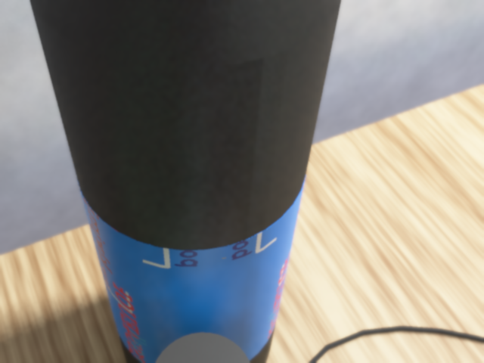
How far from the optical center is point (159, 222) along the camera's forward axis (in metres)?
0.18

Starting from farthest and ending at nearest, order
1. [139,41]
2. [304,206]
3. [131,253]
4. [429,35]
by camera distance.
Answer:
[429,35] → [304,206] → [131,253] → [139,41]

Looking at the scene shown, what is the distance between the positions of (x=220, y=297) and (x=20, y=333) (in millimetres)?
170

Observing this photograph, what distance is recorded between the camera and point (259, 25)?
0.443ft

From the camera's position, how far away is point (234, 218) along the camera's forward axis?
0.18 meters

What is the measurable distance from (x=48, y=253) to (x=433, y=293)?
0.25m

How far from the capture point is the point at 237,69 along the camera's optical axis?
13.8cm

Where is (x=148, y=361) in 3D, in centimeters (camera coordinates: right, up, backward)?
(-4.5, -8.7, -27.9)

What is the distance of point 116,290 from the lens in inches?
9.42

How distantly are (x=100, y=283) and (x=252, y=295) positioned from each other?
15.6 cm

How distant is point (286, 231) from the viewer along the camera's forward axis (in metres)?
0.22

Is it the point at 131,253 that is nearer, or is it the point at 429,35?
the point at 131,253

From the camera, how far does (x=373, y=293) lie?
363 millimetres

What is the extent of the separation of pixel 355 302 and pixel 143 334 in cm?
15.3

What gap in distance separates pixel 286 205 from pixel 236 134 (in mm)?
54

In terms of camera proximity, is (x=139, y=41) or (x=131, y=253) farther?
(x=131, y=253)

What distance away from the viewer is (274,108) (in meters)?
0.15

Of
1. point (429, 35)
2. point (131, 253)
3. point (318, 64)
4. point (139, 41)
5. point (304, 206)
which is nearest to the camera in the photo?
point (139, 41)

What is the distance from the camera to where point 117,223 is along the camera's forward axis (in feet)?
0.63

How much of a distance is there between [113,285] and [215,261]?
6.0 cm

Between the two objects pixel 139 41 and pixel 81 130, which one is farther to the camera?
pixel 81 130

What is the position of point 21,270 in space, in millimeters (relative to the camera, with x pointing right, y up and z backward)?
(-138, -56, -361)

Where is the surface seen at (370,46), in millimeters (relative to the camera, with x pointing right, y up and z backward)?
(112, 118, -504)
